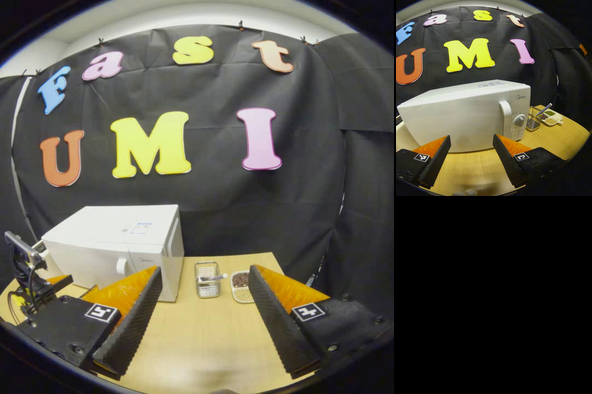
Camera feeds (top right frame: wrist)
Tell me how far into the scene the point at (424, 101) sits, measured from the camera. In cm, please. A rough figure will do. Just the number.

15

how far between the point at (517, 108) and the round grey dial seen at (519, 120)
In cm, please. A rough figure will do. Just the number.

5

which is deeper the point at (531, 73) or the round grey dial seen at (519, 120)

point at (531, 73)

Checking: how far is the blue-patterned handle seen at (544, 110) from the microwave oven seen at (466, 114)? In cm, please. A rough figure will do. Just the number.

34

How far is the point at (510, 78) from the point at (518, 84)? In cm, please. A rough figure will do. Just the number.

40

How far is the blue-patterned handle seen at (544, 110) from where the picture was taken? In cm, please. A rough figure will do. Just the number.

35

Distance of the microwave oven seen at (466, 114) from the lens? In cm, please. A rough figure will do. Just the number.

19

